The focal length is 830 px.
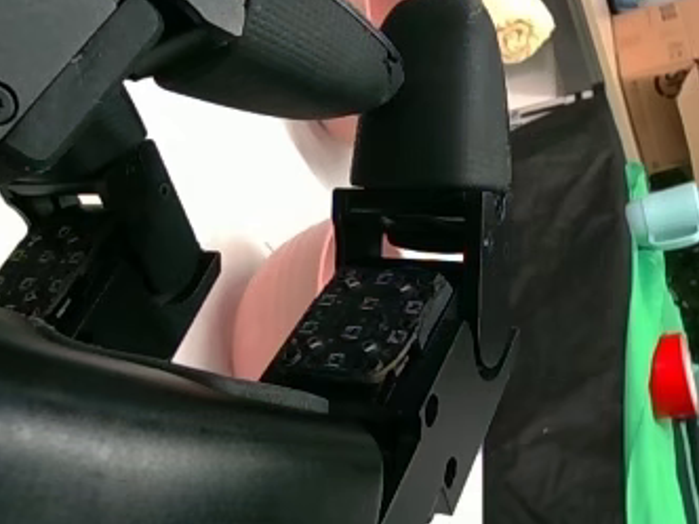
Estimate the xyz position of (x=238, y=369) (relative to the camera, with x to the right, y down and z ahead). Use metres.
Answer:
(-0.045, 0.044, 0.346)

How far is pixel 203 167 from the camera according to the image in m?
0.361

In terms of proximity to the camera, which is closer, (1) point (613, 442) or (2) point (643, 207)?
(1) point (613, 442)

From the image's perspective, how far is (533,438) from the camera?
88.6 centimetres

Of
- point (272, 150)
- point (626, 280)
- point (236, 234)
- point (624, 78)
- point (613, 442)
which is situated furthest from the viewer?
point (624, 78)

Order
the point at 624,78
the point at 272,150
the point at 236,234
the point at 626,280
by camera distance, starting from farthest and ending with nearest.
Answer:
the point at 624,78 > the point at 626,280 > the point at 272,150 > the point at 236,234

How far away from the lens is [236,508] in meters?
0.075

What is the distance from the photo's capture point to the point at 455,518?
22.34 inches

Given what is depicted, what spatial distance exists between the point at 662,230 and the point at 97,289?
101.4cm

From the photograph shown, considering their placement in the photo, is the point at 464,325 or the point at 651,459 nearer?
the point at 464,325

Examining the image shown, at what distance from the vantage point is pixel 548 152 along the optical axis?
110.1 centimetres

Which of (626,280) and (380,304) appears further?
(626,280)

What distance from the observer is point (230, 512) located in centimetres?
7.5

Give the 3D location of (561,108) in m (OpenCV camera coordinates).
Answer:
(0.297, -0.216, 1.147)

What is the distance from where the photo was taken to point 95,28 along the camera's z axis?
8.8 centimetres

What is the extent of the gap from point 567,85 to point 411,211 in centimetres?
196.3

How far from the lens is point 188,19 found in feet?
0.325

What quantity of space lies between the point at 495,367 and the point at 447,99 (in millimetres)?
45

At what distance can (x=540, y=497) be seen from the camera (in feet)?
2.791

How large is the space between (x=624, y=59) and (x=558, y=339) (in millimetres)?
1296

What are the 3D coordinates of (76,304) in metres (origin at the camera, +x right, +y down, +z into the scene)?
(-0.041, 0.006, 0.130)

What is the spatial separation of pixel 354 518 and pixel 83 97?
0.053 m

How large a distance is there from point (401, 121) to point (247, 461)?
2.89 inches
